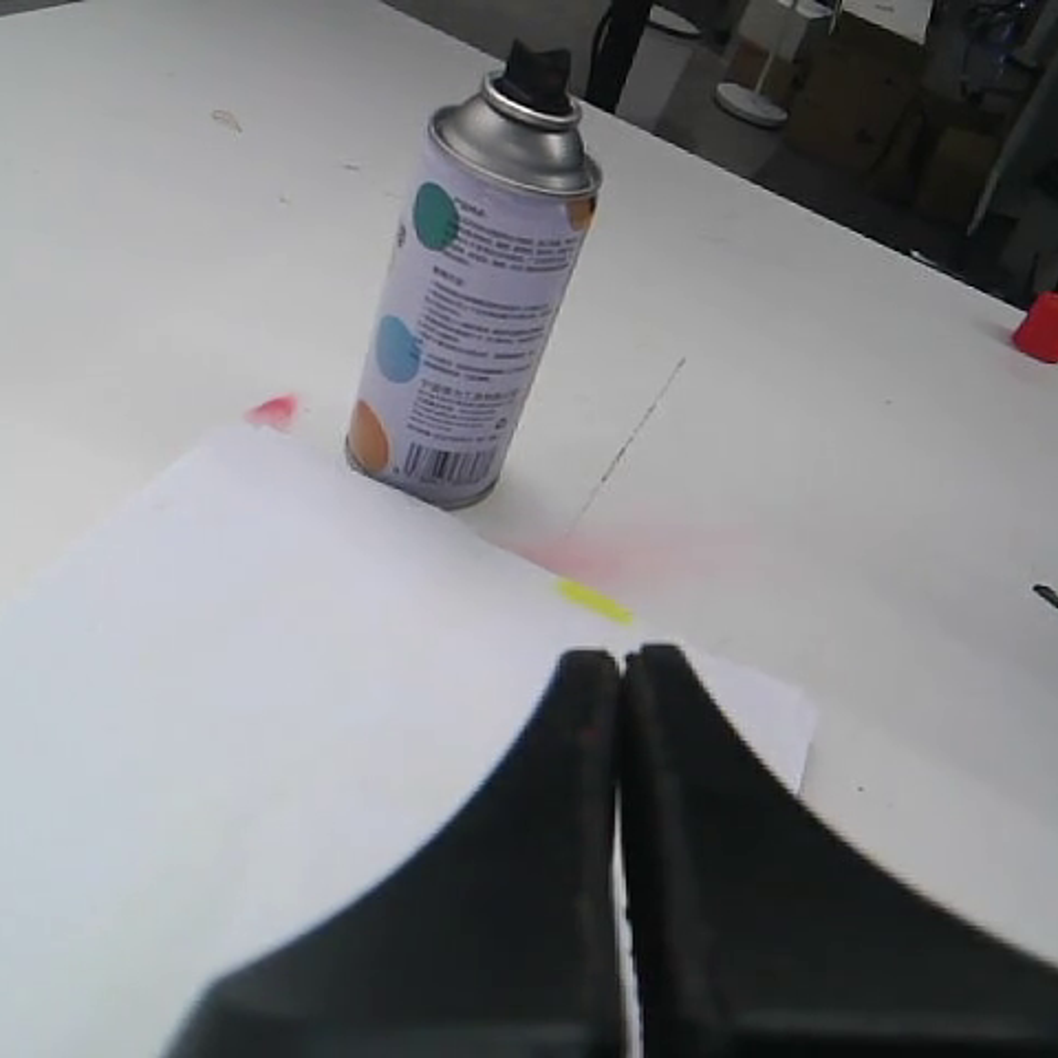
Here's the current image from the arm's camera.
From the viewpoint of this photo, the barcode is 15 inches away.
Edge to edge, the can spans 2 inches.
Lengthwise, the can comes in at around 6 inches.
